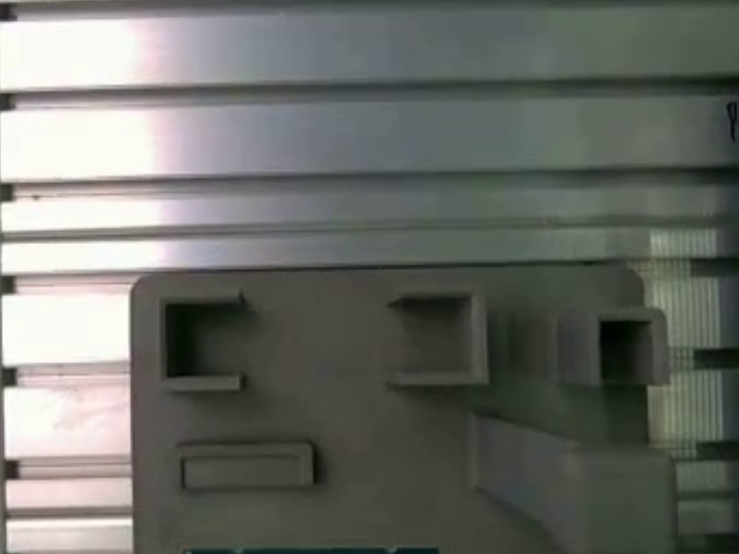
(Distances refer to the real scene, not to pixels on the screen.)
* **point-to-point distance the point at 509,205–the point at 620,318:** 7 cm.
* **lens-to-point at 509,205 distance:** 39 cm.
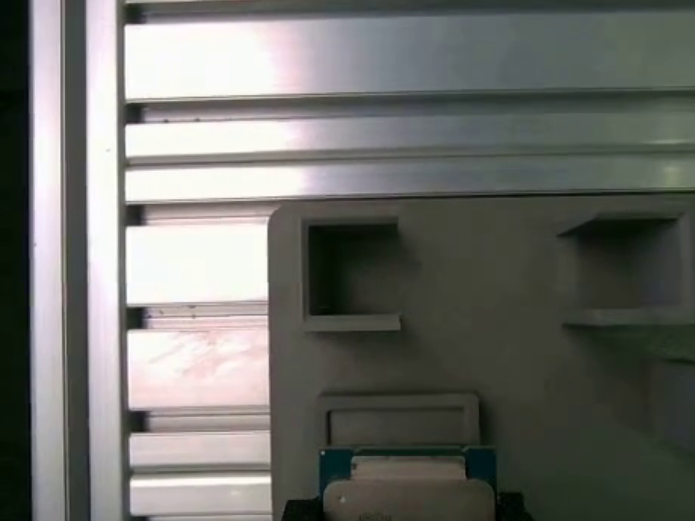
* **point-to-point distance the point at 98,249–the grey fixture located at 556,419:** 19 cm.
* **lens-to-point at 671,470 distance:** 21 cm.
